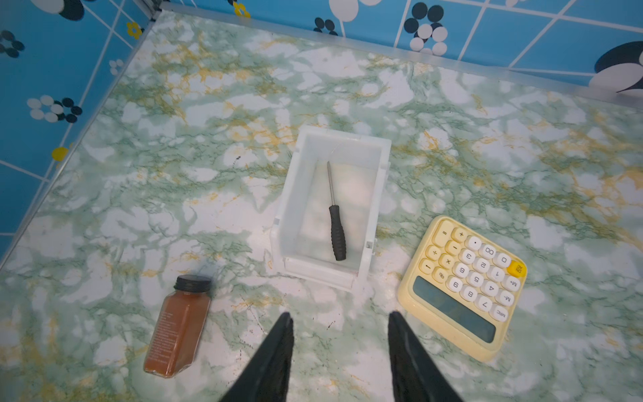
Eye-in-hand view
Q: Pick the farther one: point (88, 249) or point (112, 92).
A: point (112, 92)
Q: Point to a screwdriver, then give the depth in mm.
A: (337, 236), 316 millimeters
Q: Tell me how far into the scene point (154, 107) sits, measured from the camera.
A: 431 millimeters
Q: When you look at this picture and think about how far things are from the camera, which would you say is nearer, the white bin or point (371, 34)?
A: the white bin
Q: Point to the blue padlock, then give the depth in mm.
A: not in the image
